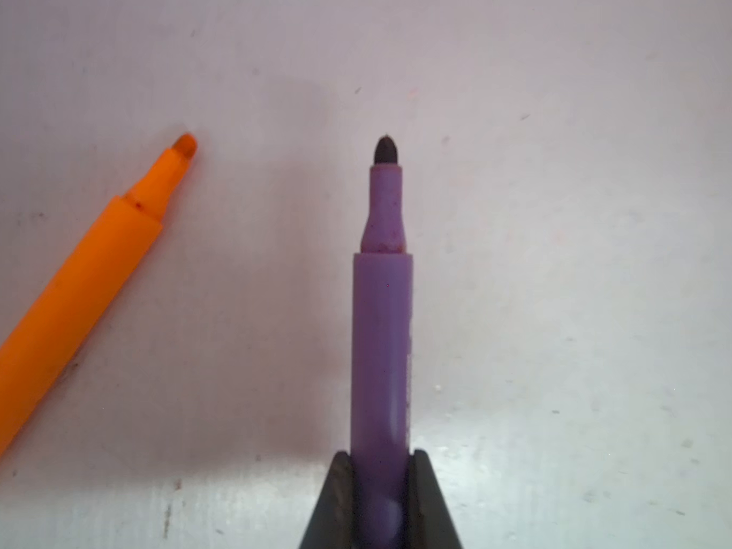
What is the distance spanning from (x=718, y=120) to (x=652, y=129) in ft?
0.13

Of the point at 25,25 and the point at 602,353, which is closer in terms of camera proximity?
the point at 25,25

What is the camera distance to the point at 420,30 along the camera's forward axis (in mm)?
133

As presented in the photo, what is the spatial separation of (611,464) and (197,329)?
0.17 metres

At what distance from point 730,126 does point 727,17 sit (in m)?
0.05

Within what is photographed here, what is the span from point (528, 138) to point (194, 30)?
0.13m

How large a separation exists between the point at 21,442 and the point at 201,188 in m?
0.09

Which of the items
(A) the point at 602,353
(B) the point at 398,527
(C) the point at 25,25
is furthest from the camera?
(A) the point at 602,353

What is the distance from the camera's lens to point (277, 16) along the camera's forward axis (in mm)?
123

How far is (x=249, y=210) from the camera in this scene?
12.2cm

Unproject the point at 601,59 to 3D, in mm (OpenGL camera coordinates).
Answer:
(100, 85, -148)

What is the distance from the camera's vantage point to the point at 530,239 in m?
0.14

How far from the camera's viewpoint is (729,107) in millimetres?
163

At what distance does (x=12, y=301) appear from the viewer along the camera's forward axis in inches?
4.35

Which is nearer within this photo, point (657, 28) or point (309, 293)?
point (309, 293)

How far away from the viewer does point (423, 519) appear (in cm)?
6.7

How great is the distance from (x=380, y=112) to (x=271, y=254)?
6.2cm

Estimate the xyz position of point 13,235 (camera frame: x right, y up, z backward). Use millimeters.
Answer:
(-106, 11, -110)

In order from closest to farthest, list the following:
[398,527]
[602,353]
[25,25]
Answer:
[398,527] → [25,25] → [602,353]

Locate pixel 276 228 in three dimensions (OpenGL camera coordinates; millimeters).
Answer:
(-31, 15, -124)

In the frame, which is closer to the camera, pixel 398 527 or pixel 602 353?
pixel 398 527

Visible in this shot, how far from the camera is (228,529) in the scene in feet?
0.40

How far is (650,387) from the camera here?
0.15 metres
